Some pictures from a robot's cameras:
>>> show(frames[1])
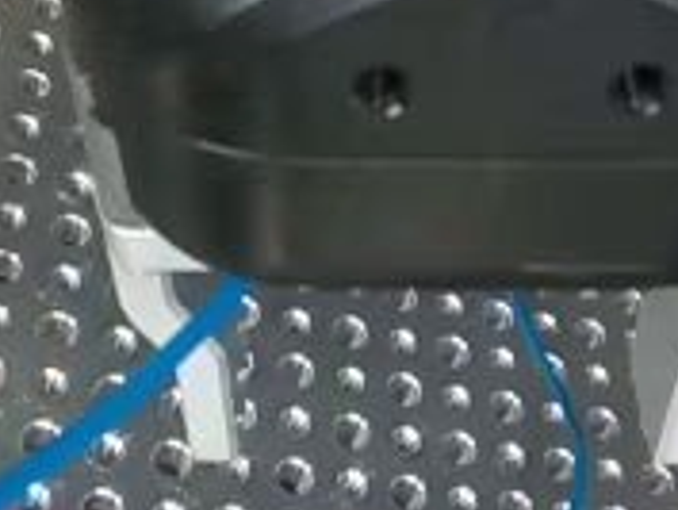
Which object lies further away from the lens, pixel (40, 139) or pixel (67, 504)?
Pixel (40, 139) is the farther one.
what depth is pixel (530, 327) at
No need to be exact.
Looks like 31 cm.
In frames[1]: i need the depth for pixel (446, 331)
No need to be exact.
The depth is 30 cm.
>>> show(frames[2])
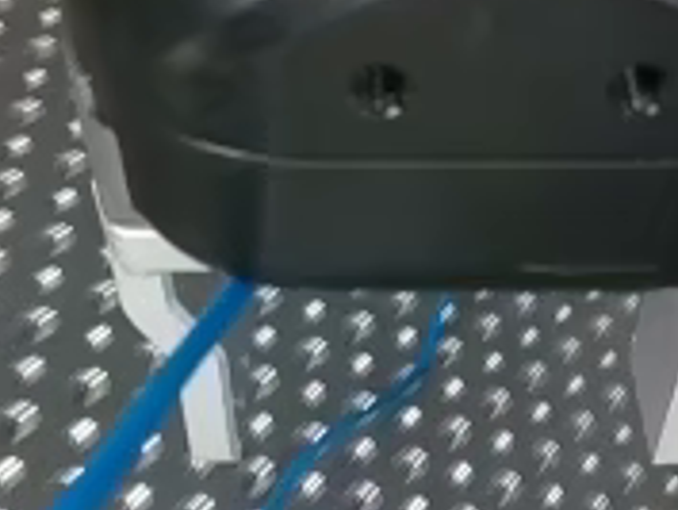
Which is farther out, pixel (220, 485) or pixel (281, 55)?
My answer is pixel (220, 485).
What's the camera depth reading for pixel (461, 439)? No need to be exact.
Maybe 31 cm.
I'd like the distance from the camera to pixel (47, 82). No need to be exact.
I'd estimate 33 cm.
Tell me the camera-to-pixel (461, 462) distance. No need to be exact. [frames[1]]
Roughly 28 cm from the viewpoint.
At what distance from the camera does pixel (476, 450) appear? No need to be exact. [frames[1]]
I'd say 28 cm.
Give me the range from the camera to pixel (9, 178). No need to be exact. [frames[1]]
It's 29 cm away.
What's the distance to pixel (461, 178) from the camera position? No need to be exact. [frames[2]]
It's 9 cm away.
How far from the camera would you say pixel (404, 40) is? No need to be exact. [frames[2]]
It's 8 cm away.
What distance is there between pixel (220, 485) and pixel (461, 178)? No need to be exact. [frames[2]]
Somewhere around 19 cm.
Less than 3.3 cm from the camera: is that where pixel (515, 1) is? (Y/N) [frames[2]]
N
